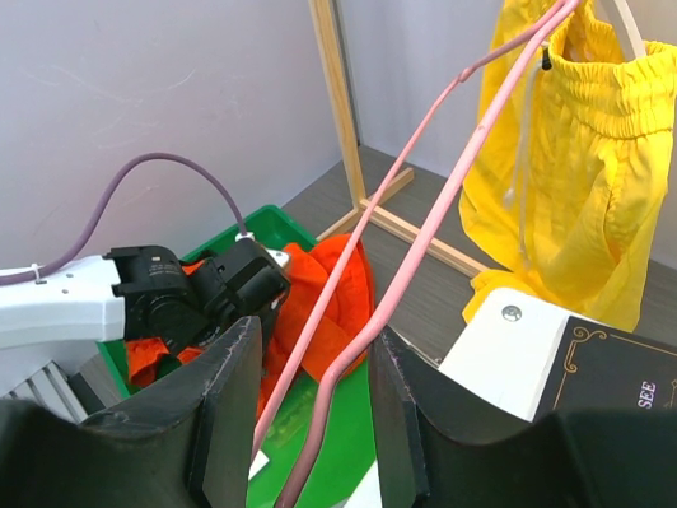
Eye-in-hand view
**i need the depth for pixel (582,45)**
Roughly 43.8 cm.

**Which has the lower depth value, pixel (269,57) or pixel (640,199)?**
It's pixel (640,199).

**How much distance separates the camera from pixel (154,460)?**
Depth: 5.4 cm.

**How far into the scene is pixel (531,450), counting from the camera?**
I'd estimate 4.0 cm.

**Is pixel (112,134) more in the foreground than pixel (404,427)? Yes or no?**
no

